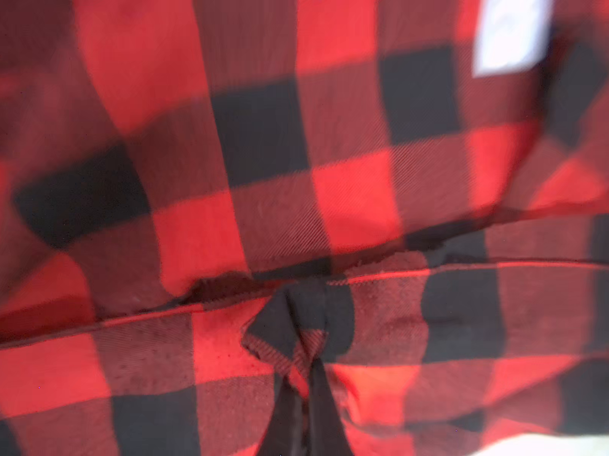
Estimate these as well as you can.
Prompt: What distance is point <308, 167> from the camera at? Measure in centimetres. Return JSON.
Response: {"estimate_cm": 11.2}

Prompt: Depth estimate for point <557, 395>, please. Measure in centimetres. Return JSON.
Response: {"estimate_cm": 12.9}

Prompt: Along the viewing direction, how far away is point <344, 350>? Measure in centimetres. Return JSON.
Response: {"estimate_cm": 10.7}

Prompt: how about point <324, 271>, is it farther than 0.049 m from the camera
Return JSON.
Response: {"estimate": true}

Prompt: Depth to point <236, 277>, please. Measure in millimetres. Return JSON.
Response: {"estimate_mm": 114}

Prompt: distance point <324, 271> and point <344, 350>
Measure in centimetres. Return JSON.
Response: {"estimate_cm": 3.2}

